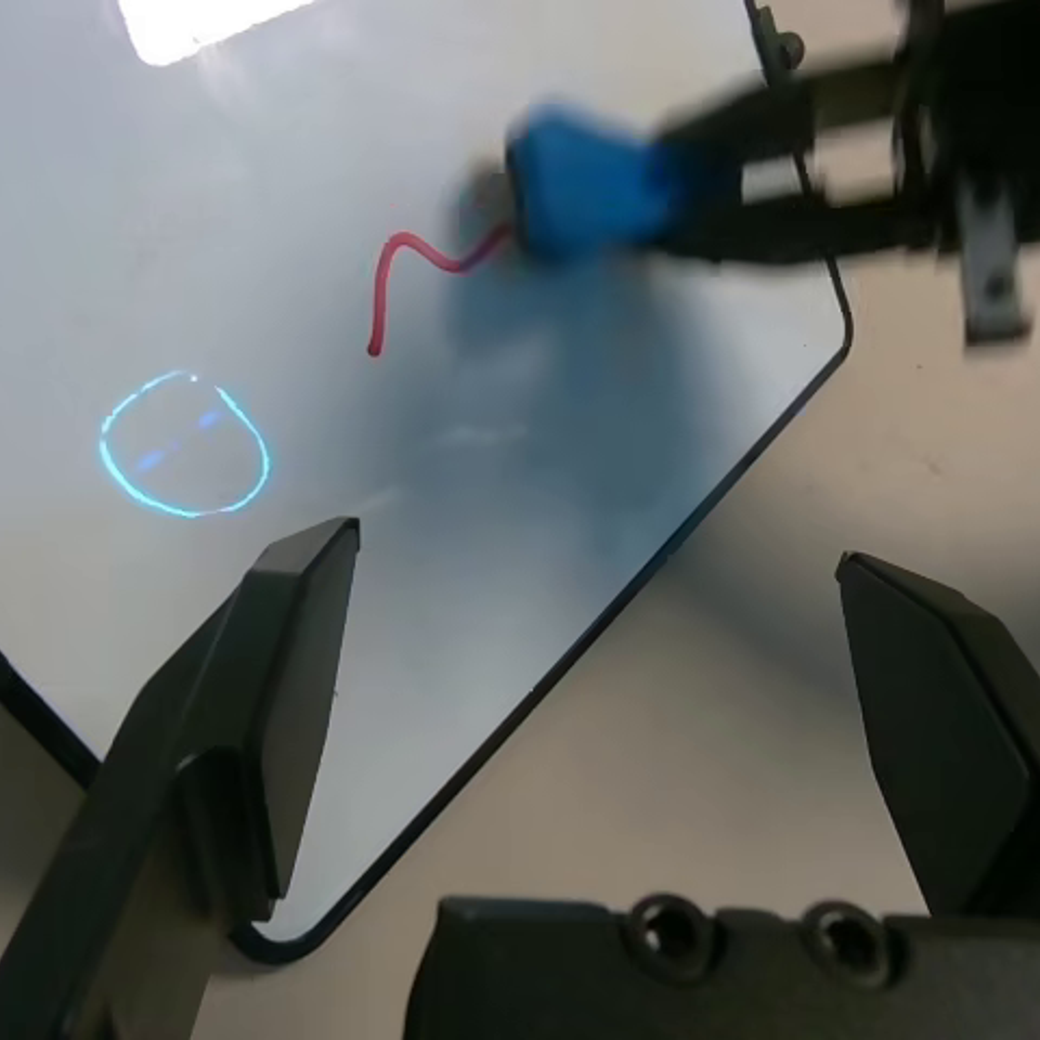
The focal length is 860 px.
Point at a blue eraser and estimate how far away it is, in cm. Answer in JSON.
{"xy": [599, 189], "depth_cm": 22.4}
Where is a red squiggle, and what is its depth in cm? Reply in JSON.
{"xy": [406, 239], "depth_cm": 21.3}
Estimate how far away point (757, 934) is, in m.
0.060
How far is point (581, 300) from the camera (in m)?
0.255
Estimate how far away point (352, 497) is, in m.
0.207
